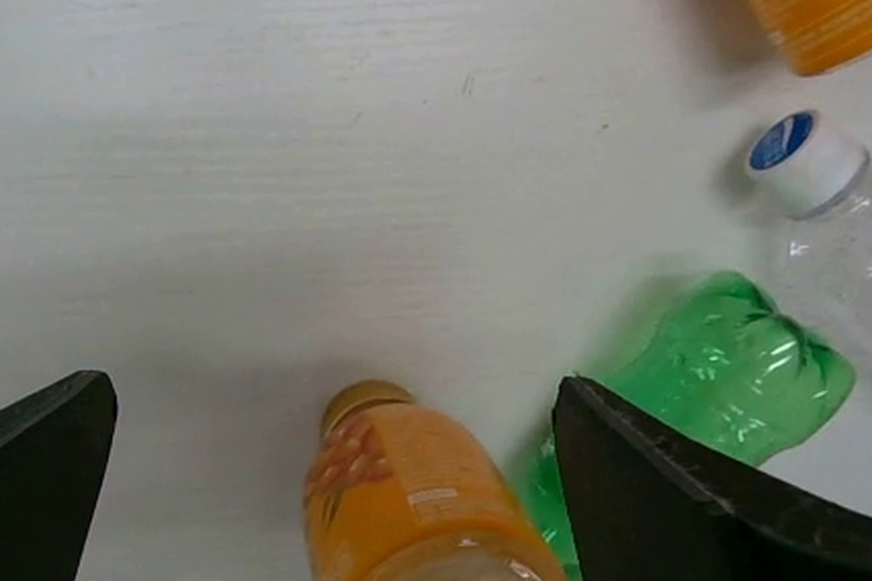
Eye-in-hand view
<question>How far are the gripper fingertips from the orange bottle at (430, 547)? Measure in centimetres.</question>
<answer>6.1cm</answer>
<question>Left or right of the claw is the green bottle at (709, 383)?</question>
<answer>right</answer>
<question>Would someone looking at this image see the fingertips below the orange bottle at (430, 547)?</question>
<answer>no</answer>
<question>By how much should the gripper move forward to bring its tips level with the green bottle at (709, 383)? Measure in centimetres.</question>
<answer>6.4cm</answer>
